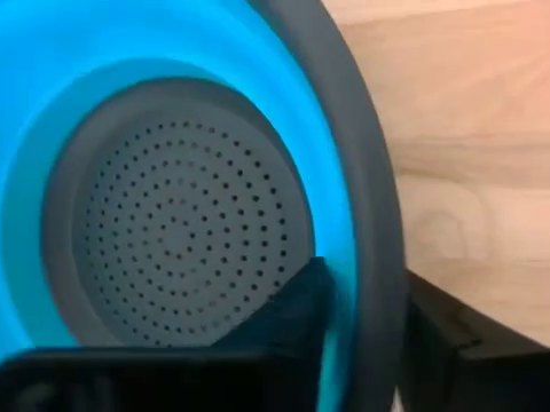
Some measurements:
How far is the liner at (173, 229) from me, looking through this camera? 6.3 in
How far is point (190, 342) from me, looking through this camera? 6.3 in
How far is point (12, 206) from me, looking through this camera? 6.7 in
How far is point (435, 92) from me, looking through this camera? 5.2 in
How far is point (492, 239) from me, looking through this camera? 5.0 in
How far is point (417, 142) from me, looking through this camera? 5.3 in
